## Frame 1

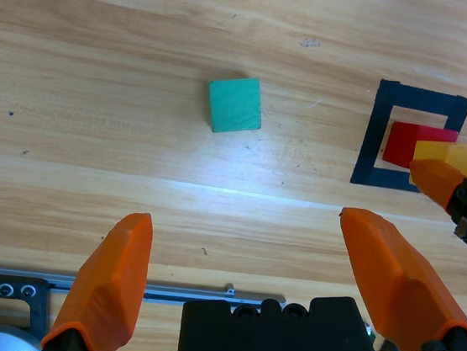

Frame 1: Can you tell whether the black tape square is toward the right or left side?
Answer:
right
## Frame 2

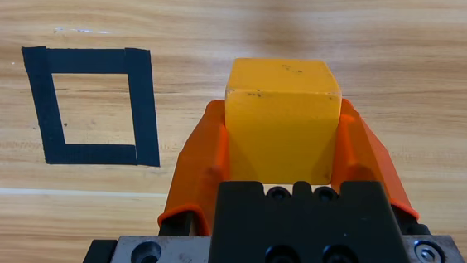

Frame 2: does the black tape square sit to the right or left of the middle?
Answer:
left
